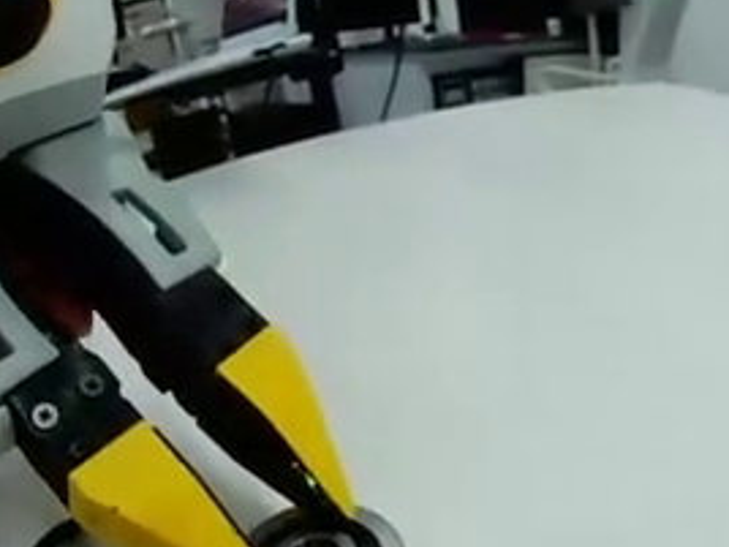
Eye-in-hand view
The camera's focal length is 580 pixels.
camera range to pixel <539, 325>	23 centimetres
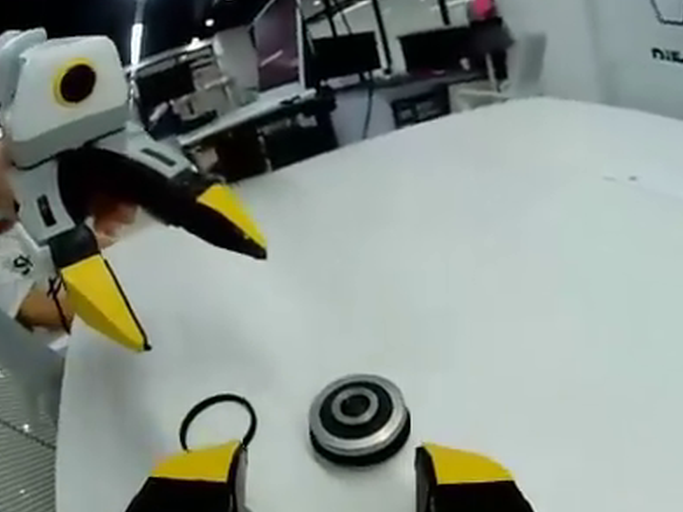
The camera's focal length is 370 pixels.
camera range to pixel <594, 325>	18 centimetres
